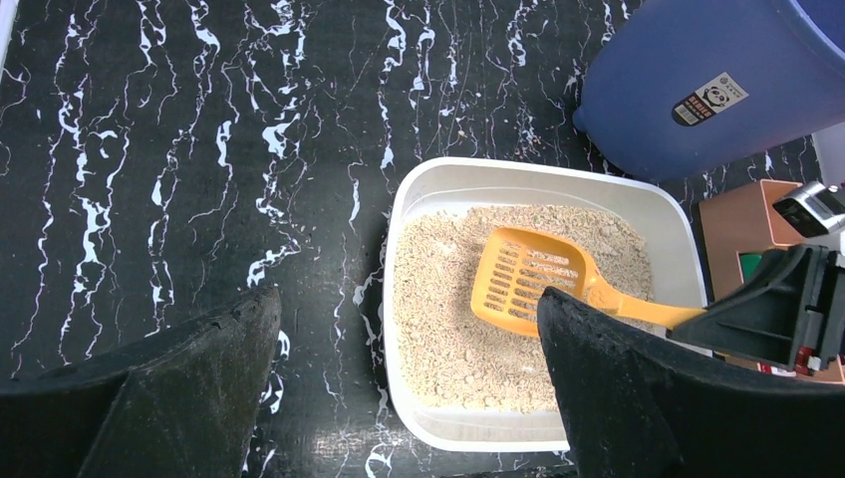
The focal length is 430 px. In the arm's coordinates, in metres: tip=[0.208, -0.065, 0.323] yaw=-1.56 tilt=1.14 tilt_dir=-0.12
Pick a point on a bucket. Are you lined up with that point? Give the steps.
Bucket: pixel (713, 82)
Spot straight below the gripper: (330, 331)
Offset right in the picture ~ 0.314 m
Offset up in the picture ~ 0.217 m
Picture right, in the arm's axes = (cos(yaw), sin(yaw)) = (cos(-1.56), sin(-1.56)) = (0.011, -1.000)
Picture up, in the arm's axes = (-sin(yaw), cos(yaw)) = (1.000, 0.011)
Move = offset right * picture right + offset up * picture up = 0.314 * (0.011, -1.000) + 0.217 * (1.000, 0.011) = (0.220, -0.312) m
Goal = tip + move = (0.208, -0.065) + (0.220, -0.312) = (0.428, -0.377) m
Length of the move = sqrt(0.220**2 + (-0.312)**2) = 0.382 m
Lined up (within 0.02 m)? 0.382 >= 0.02, so no
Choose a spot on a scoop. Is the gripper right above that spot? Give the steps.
Scoop: pixel (532, 261)
Spot straight below the gripper: (330, 331)
Offset right in the picture ~ 0.198 m
Offset up in the picture ~ 0.071 m
Picture right, in the arm's axes = (cos(yaw), sin(yaw)) = (cos(-1.56), sin(-1.56)) = (0.011, -1.000)
Picture up, in the arm's axes = (-sin(yaw), cos(yaw)) = (1.000, 0.011)
Move = offset right * picture right + offset up * picture up = 0.198 * (0.011, -1.000) + 0.071 * (1.000, 0.011) = (0.073, -0.197) m
Goal = tip + move = (0.208, -0.065) + (0.073, -0.197) = (0.281, -0.262) m
Length of the move = sqrt(0.073**2 + (-0.197)**2) = 0.210 m
Lined up (within 0.02 m)? 0.210 >= 0.02, so no
